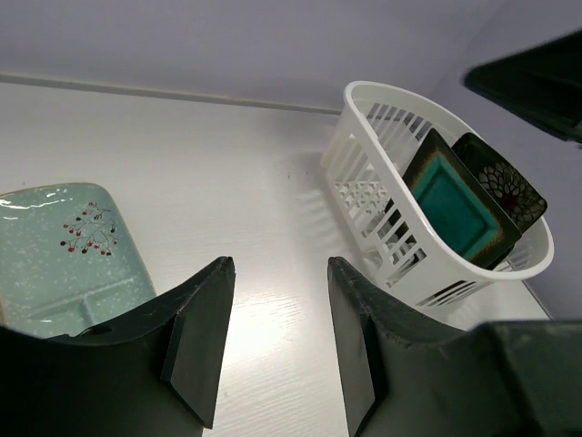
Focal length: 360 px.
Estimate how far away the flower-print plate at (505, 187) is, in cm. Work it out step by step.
True span: about 17.9 cm
Edges: (465, 136), (536, 220)
Span in the image = sqrt((536 - 465)^2 + (220 - 136)^2) = 110 px
Distance from the camera = focal length * true span / span in the image = 360 * 17.9 / 110 = 58.6 cm
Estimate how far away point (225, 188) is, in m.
0.56
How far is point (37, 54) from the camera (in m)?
0.55
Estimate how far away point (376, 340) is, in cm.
6.7
